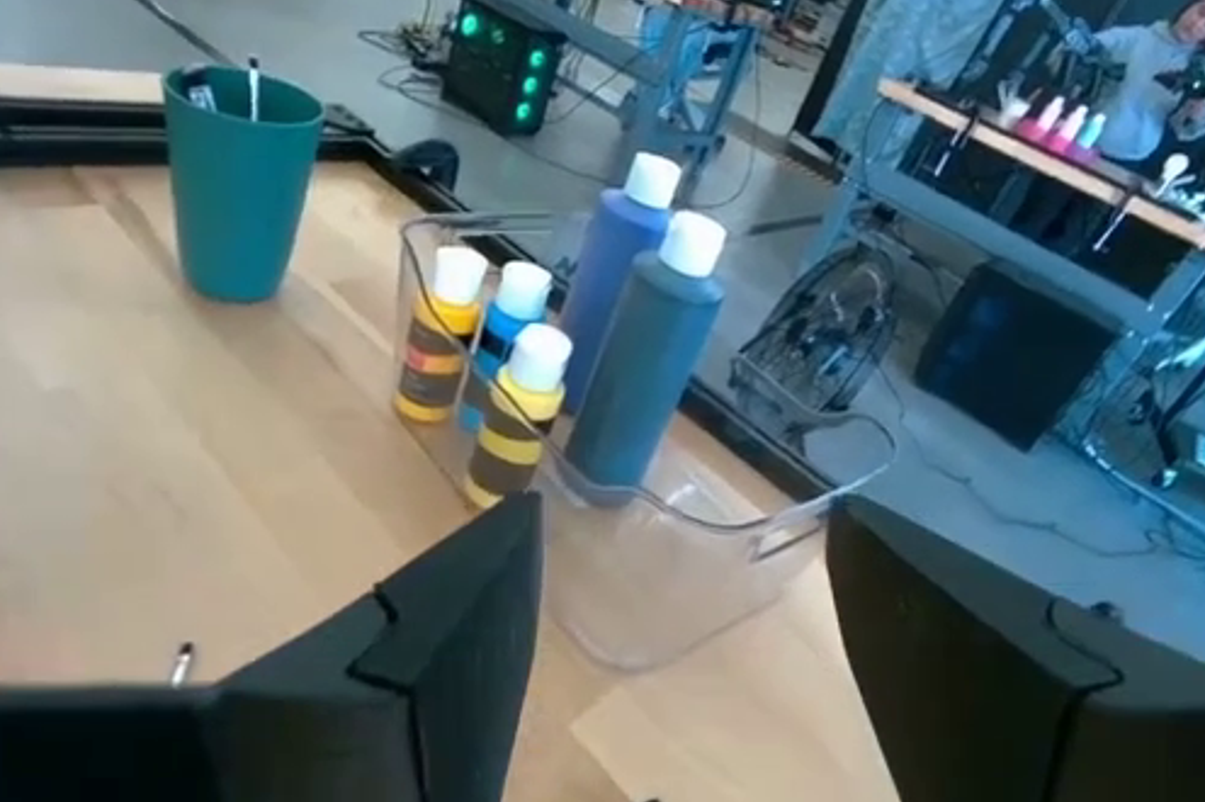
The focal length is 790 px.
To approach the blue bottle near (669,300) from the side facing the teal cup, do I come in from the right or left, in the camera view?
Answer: Left
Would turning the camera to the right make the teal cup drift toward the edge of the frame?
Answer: Yes
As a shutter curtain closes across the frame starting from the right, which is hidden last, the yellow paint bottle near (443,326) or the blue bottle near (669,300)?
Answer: The yellow paint bottle
